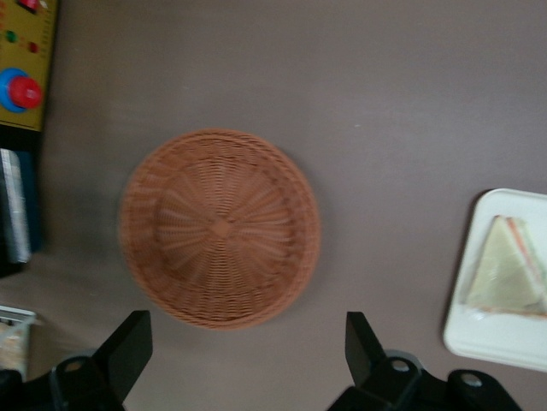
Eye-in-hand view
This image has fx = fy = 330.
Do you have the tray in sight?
Yes

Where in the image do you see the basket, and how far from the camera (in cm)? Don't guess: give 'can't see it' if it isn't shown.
[221, 229], 52 cm

